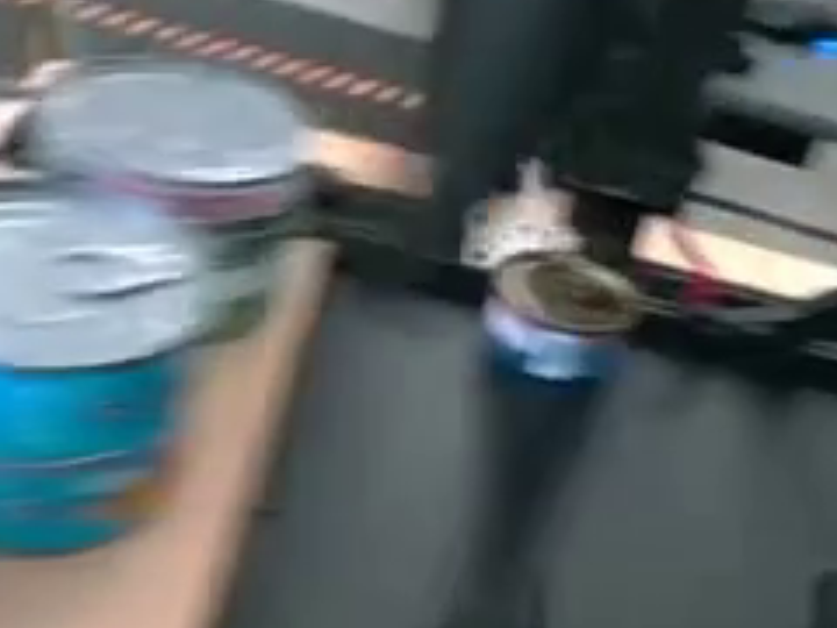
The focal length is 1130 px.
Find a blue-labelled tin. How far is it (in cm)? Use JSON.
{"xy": [26, 305], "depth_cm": 27.9}
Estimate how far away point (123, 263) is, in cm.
30.5
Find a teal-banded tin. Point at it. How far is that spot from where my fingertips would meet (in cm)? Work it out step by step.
Where the fingertips would meet: at (686, 616), depth ≈ 11.0 cm
Teal-banded tin: at (172, 130), depth ≈ 36.7 cm
Ahead = object depth − fingertip depth = 36.7 − 11.0 = 25.7 cm
Right of the fingertips ≈ -14.4 cm
Down from the fingertips ≈ -11.3 cm
Straight-line distance = √(ahead² + right² + down²) = √(25.7² + (-14.4)² + (-11.3)²) = 31.6 cm
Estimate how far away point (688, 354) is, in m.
0.768
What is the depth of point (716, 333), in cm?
77.7
